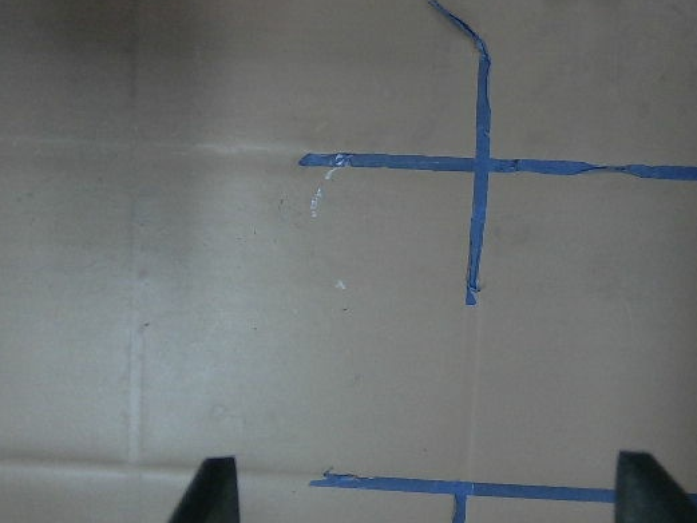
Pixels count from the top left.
camera depth of point 686,323 (centimeters): 44.1
lens-to-point 511,280 distance (centimeters): 44.7
distance from camera to point 373,98 (centimeters): 44.2
spatial distance point 511,280 to point 668,3 (centimeters): 22.3
est. distance point 686,323 to point 189,420 (centimeters): 37.3
